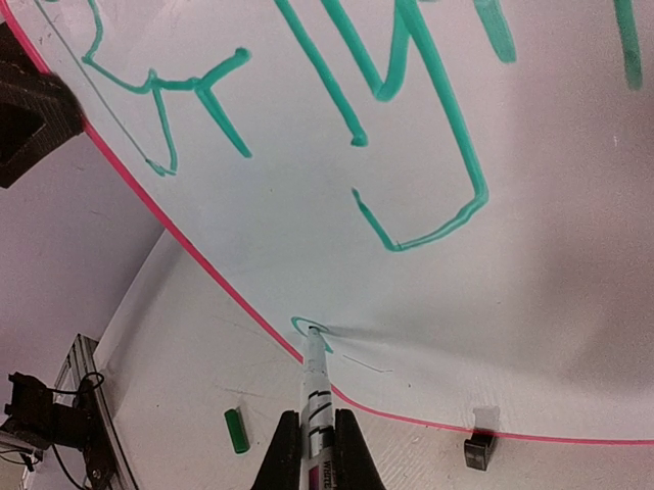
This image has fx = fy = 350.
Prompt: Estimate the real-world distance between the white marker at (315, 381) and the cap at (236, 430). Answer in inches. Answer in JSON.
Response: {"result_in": 9.1}

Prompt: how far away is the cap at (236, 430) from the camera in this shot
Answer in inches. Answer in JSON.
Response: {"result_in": 11.3}

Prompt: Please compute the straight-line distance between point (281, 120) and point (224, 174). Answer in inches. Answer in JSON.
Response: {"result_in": 1.1}

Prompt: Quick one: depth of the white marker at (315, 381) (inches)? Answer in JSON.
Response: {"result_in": 4.2}

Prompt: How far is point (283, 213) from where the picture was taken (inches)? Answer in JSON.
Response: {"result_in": 3.8}

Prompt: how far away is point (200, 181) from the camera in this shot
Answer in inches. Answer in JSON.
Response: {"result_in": 3.9}

